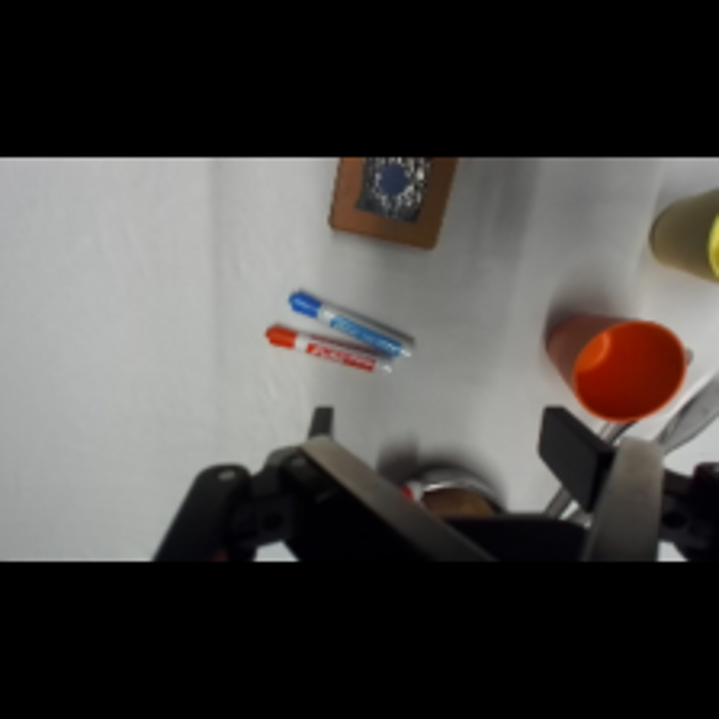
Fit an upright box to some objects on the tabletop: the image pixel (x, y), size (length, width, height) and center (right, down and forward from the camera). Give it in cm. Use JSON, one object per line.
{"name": "orange cup", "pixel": [621, 370], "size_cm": [8.5, 7.7, 7.4], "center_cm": [21.1, 0.0, 33.3]}

